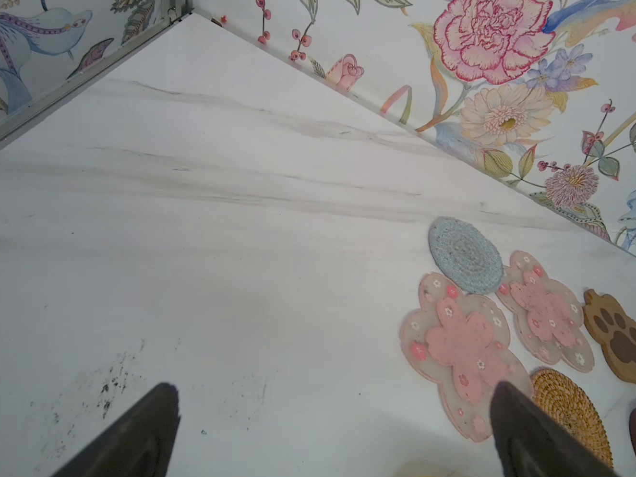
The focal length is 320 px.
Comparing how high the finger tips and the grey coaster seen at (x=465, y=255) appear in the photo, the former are lower.
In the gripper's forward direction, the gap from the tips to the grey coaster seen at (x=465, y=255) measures 288 millimeters.
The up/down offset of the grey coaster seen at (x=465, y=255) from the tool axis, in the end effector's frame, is 138 millimeters down.
